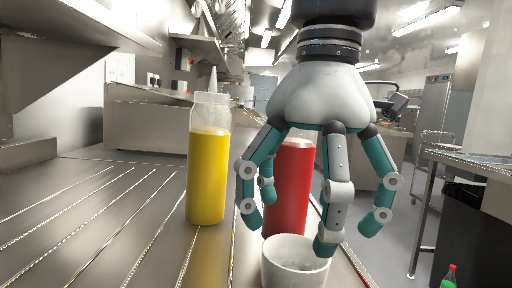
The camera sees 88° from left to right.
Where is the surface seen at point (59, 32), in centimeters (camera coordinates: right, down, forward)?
(-36.4, -20.7, 49.1)

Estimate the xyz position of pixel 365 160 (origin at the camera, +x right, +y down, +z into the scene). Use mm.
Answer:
(1334, 201, 3228)

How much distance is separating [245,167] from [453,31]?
4966mm

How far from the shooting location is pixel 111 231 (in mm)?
395

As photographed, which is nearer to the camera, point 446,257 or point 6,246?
point 6,246

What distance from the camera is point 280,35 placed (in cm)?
498.7

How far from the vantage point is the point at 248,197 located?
241 mm

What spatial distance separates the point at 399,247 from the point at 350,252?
224.6 cm

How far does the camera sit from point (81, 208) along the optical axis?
45.9cm

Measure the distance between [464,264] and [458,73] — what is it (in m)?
2.032

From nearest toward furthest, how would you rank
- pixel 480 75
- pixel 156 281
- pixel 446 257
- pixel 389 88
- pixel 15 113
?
pixel 156 281
pixel 15 113
pixel 446 257
pixel 480 75
pixel 389 88

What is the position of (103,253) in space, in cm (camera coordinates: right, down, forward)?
(-19.6, 14.1, 34.1)

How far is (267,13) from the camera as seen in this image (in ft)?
12.564

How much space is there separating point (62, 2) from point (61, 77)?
354mm

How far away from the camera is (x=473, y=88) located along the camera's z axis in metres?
2.491

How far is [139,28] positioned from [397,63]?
274.28 inches

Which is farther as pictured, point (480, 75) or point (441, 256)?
point (480, 75)

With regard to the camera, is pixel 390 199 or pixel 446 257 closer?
pixel 390 199

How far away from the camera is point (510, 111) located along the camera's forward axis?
2.088 m

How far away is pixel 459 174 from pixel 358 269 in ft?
5.256

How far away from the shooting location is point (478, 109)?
7.787 feet

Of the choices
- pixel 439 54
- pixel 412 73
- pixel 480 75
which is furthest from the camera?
pixel 412 73

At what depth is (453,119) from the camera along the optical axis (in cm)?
528.6
